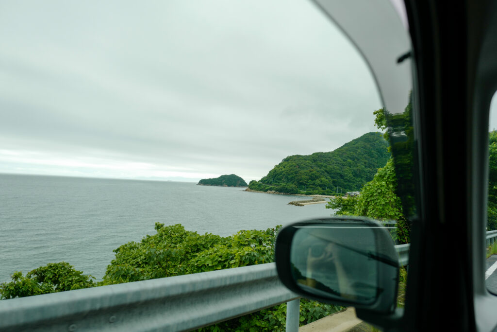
the side mirror housing longest dimension ... 230 mm.
measured depth of the side mirror housing ... 667 mm.
